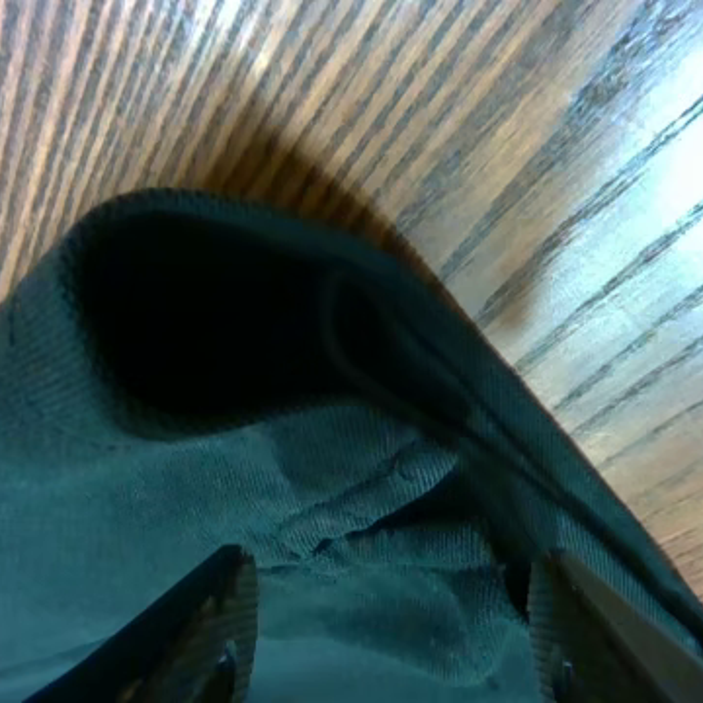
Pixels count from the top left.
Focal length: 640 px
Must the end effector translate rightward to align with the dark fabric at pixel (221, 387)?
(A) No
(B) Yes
A

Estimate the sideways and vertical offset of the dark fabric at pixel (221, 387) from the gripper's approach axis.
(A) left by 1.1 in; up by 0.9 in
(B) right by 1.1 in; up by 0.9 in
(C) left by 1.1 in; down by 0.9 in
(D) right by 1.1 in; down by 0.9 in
A

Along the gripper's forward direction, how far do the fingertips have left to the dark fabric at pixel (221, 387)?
0.8 in.

